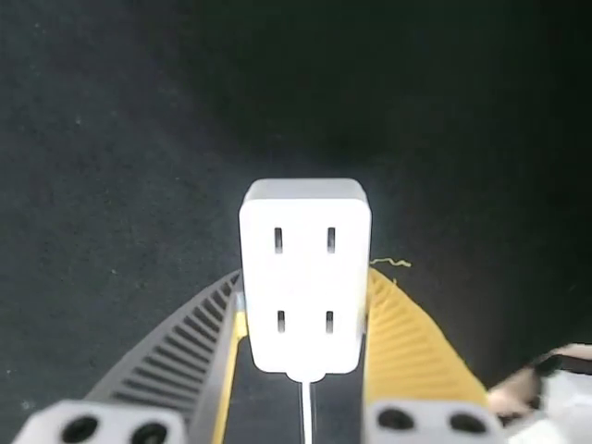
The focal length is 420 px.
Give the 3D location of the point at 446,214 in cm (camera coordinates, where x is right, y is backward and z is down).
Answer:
(6.1, -16.2, -0.1)

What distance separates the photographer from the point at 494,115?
5.65 inches

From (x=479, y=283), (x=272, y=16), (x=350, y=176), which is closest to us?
(x=272, y=16)

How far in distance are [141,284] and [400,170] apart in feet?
0.357

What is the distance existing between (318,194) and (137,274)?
0.309 feet

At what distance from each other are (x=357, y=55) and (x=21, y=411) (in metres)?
0.218

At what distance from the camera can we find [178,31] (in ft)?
0.401

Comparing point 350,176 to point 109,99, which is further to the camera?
point 350,176

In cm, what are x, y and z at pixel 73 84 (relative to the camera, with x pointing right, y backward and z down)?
(-6.4, -12.8, -4.0)

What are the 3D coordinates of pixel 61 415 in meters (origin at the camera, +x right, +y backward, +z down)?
(-0.038, -0.071, 0.033)

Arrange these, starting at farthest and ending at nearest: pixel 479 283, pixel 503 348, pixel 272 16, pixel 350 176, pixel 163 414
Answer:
1. pixel 503 348
2. pixel 479 283
3. pixel 350 176
4. pixel 272 16
5. pixel 163 414

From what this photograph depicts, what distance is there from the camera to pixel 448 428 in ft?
0.230

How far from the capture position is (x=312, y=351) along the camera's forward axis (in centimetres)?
12.1

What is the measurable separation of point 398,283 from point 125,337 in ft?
0.389

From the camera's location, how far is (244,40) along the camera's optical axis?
12.5 cm

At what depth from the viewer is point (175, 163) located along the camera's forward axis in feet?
0.469

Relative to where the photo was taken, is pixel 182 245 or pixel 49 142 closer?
pixel 49 142

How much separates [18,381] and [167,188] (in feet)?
0.407

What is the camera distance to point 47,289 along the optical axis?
166 mm

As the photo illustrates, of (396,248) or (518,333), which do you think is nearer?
(396,248)

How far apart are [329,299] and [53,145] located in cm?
10.1

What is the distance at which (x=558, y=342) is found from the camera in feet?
0.667

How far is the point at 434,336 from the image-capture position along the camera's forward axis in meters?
0.095
